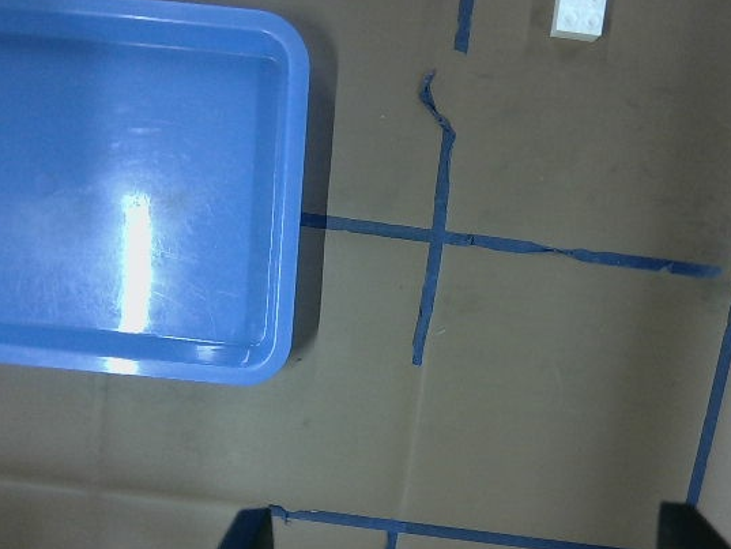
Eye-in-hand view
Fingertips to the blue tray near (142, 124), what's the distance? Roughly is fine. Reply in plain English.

roughly 16 inches

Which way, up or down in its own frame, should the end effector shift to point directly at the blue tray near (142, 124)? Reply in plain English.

The gripper should go up.

